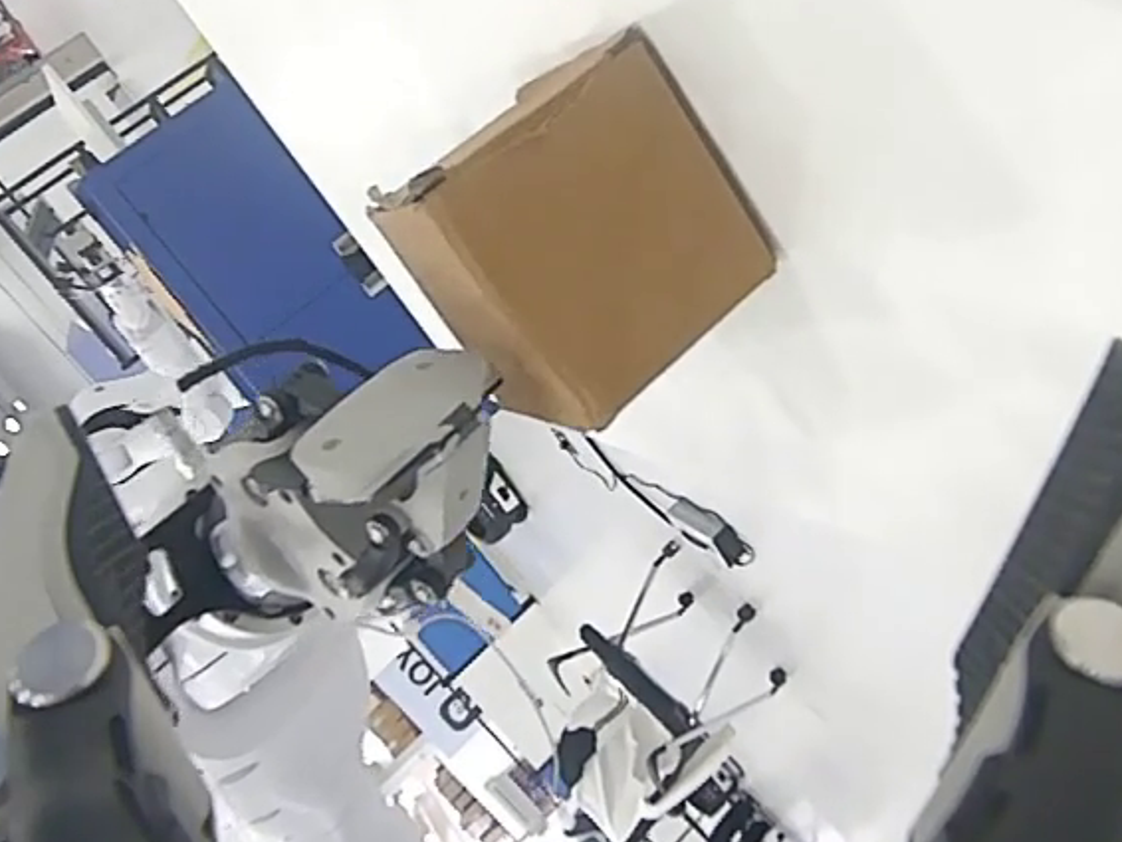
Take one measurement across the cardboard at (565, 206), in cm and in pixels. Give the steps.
Actual size ≈ 8.6 cm
Opposite edges: (500, 118), (676, 357)
Size in pixels = sqrt((676 - 500)^2 + (357 - 118)^2) = 297 px
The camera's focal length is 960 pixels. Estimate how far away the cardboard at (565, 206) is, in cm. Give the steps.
Depth = focal length * actual size / size in pixels = 960 * 8.6 / 297 = 27.8 cm
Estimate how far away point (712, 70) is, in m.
0.256
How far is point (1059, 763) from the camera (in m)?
0.069
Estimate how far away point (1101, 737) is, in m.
0.071
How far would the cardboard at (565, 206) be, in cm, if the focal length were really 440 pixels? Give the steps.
Depth = focal length * actual size / size in pixels = 440 * 8.6 / 297 = 12.7 cm
